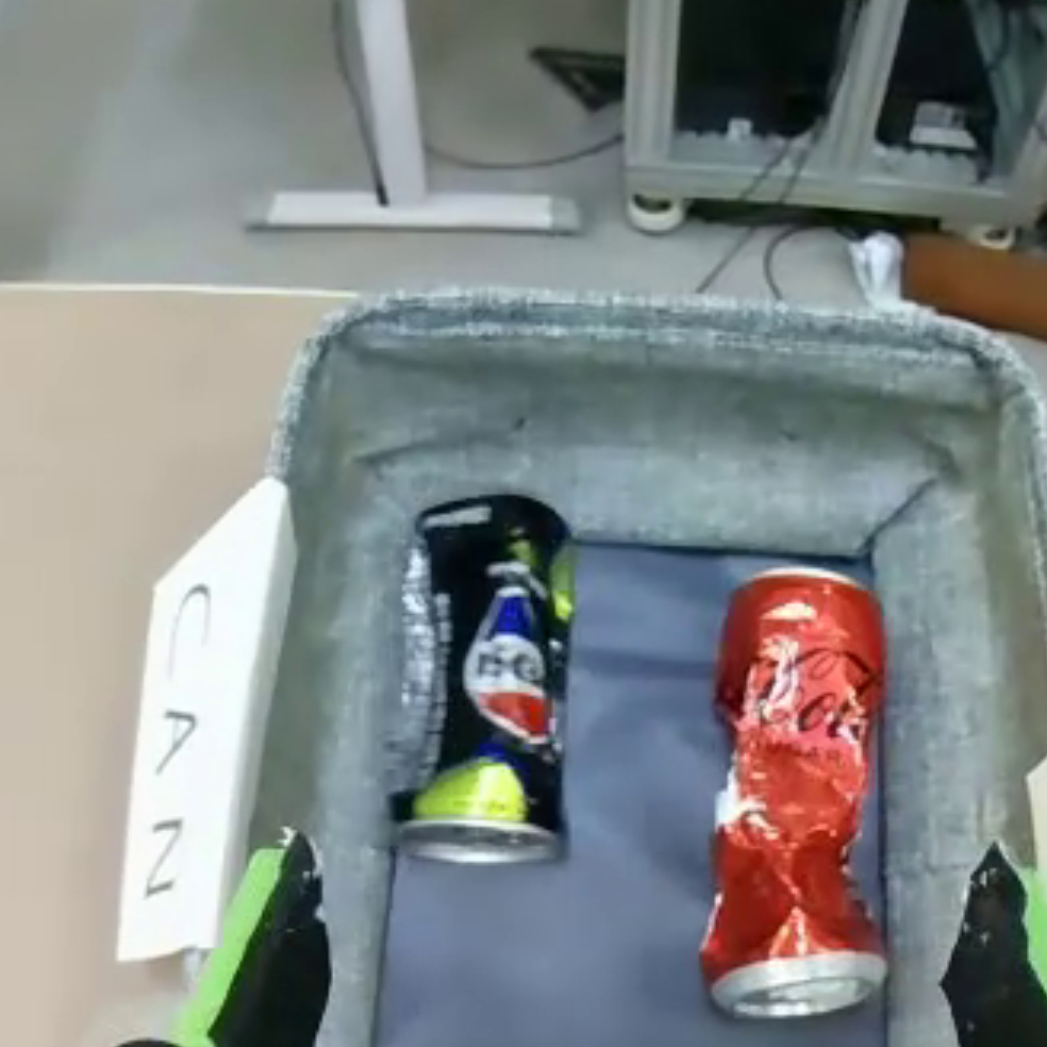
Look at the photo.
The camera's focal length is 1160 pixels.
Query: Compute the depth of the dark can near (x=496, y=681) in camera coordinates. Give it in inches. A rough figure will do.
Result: 14 inches
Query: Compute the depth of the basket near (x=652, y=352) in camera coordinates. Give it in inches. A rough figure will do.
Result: 14 inches
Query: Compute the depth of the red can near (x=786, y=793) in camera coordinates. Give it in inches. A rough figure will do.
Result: 13 inches
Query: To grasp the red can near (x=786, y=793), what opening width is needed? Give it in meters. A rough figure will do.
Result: 0.04 meters
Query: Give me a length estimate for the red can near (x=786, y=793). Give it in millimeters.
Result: 137 millimeters
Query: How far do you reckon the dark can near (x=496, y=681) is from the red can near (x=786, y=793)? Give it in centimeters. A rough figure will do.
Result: 9 centimeters
